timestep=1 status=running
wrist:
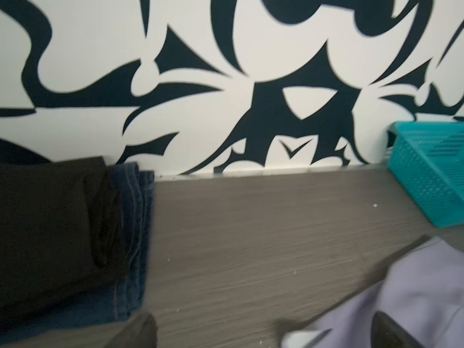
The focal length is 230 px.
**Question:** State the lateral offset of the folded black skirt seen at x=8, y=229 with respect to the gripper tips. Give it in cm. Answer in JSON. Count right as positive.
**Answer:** {"right_cm": -26.5}

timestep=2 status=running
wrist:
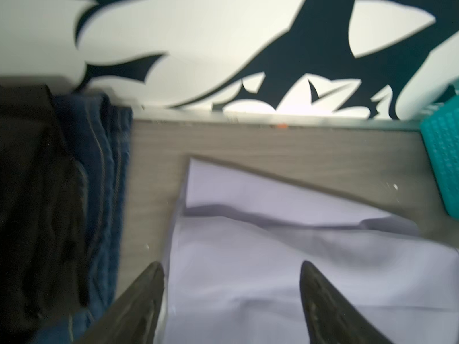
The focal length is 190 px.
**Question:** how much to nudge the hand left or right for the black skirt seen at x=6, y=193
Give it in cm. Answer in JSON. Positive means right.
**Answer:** {"right_cm": -16.6}

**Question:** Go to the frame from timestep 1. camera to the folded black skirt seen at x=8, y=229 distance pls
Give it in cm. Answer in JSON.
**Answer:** {"answer_cm": 24.8}

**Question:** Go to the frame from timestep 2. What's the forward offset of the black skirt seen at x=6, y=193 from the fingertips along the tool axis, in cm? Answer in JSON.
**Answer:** {"answer_cm": 5.8}

